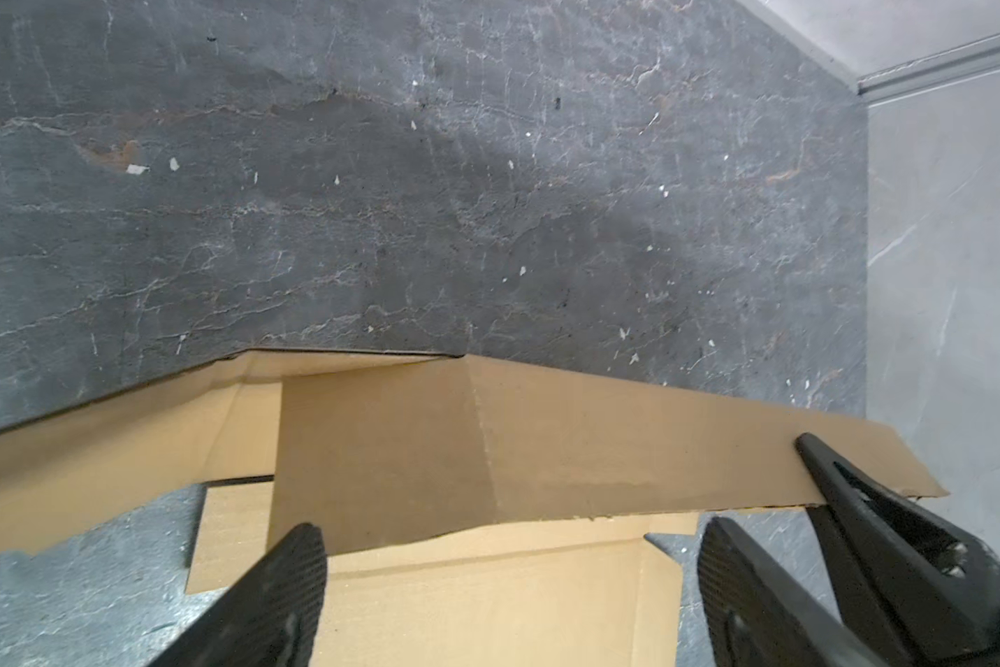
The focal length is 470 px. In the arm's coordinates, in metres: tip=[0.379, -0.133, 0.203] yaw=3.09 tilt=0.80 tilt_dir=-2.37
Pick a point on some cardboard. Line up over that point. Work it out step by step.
Cardboard: at (517, 422)
Where the gripper would land: (476, 526)
Error right in the picture ≈ 0.019 m
Error up in the picture ≈ 0.018 m
Picture right, in the arm's axes = (cos(yaw), sin(yaw)) = (cos(3.09), sin(3.09)) = (-0.999, 0.052)
Picture up, in the arm's axes = (-sin(yaw), cos(yaw)) = (-0.052, -0.999)
Move = error right * picture right + error up * picture up = 0.019 * (-0.999, 0.052) + 0.018 * (-0.052, -0.999) = (-0.020, -0.017) m
Goal = tip + move = (0.379, -0.133) + (-0.020, -0.017) = (0.359, -0.150) m
Length of the move = sqrt((-0.020)^2 + (-0.017)^2) = 0.026 m
Lined up before the move (within 0.02 m)? 0.026 >= 0.02, so no
